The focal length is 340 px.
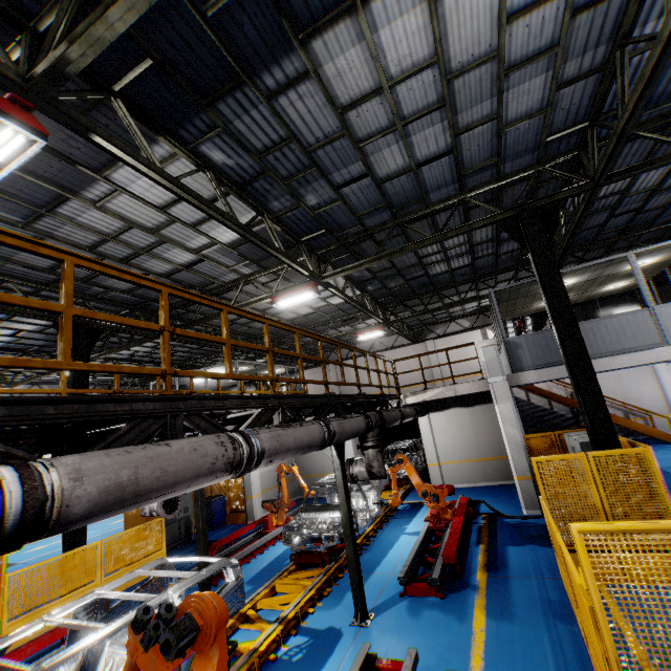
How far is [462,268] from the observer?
49.0 ft

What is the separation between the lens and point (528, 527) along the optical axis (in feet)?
30.0

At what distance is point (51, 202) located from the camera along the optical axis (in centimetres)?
734

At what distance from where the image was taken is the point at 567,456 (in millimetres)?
6773

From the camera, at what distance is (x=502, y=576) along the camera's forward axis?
697 centimetres

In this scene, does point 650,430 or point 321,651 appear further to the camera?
point 650,430

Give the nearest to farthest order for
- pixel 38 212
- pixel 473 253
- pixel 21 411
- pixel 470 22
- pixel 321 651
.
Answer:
pixel 21 411
pixel 470 22
pixel 321 651
pixel 38 212
pixel 473 253

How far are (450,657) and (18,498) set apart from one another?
239 inches

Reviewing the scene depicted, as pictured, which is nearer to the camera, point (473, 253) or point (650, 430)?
point (473, 253)

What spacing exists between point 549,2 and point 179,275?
1102cm

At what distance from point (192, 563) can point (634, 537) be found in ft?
38.5

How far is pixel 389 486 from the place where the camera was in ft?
52.8

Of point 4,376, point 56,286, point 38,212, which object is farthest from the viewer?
point 4,376

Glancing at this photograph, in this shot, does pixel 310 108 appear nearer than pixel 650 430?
Yes

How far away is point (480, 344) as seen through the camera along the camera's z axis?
1134 cm

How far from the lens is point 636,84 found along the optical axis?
552 cm

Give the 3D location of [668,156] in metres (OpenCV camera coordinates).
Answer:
(7.45, -4.00, 7.50)

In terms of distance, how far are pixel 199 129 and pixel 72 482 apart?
627 cm

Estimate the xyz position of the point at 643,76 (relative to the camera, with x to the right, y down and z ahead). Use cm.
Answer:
(490, -413, 534)

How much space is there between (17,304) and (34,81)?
3207mm

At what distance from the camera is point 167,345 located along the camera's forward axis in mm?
3799

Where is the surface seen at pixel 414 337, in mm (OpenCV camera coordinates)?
(5784, 115, 24516)

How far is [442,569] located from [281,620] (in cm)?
337
